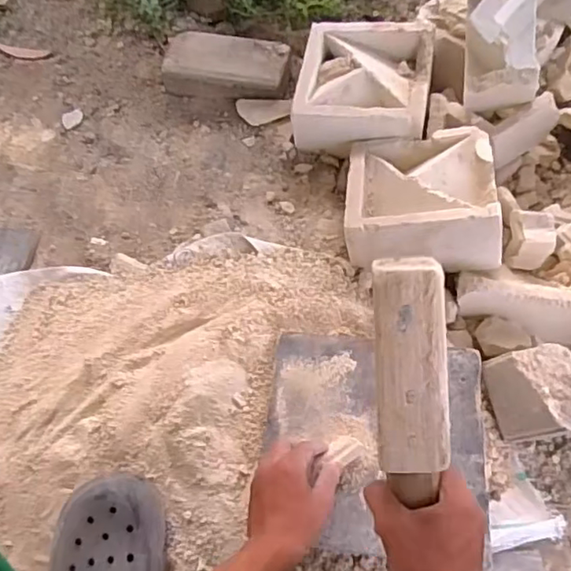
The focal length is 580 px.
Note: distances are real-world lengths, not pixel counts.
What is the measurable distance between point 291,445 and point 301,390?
0.291 feet

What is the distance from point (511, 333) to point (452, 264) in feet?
0.381

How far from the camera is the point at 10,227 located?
2.860ft

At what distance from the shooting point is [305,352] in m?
0.693

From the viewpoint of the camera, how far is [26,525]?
0.618 metres

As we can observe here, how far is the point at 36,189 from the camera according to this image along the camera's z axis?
3.014 feet

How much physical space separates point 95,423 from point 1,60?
786mm

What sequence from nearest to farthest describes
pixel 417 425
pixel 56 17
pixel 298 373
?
pixel 417 425 < pixel 298 373 < pixel 56 17

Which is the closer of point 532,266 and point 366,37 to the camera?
point 532,266

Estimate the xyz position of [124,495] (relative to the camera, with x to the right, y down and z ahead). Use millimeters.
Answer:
(-160, 209, 564)

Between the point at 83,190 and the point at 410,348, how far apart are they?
0.700 m

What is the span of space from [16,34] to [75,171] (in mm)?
390

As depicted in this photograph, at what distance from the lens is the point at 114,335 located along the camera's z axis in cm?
71.4

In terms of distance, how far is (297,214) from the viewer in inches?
34.64

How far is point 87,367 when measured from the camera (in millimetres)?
683

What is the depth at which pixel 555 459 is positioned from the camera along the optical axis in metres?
0.710

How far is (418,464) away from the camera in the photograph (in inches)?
15.46

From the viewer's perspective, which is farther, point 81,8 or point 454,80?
point 81,8

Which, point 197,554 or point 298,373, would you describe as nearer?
point 197,554

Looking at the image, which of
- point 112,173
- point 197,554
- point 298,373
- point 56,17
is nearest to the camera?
point 197,554

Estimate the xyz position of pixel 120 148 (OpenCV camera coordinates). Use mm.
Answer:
(-273, -226, 955)

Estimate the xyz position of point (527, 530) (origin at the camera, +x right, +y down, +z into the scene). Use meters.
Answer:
(0.271, 0.275, 0.644)

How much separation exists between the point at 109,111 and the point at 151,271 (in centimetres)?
35.9
